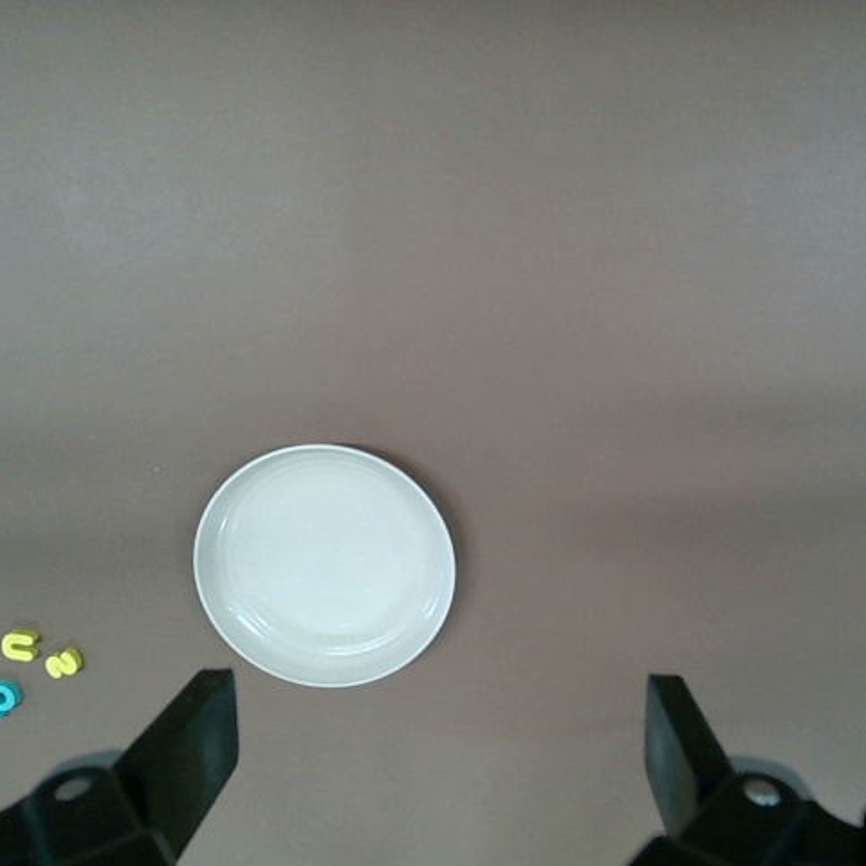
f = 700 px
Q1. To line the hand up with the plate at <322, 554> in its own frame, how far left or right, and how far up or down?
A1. Left by 121 millimetres, then down by 79 millimetres

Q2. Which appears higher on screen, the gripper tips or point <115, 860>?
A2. The gripper tips

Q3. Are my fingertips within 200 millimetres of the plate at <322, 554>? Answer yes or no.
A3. No

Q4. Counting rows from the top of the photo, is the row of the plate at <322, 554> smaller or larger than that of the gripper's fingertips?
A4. Smaller

